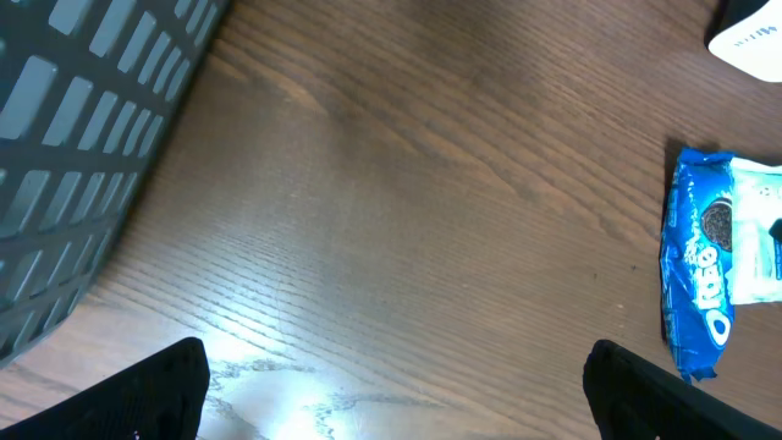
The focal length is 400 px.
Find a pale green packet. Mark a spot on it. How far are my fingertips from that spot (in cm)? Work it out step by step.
Where the fingertips would meet: pixel (389, 361), depth ≈ 9.5 cm
Pale green packet: pixel (755, 274), depth ≈ 34.2 cm
Forward = object depth - fingertip depth = 34.2 - 9.5 = 24.7 cm
Right of the fingertips ≈ 31.6 cm
Down from the fingertips ≈ 1.3 cm
Total distance = sqrt(forward^2 + right^2 + down^2) = sqrt(24.7^2 + 31.6^2 + 1.3^2) = 40.1 cm
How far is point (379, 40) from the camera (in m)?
0.29
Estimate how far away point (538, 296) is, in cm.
33.3
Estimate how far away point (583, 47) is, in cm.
32.6
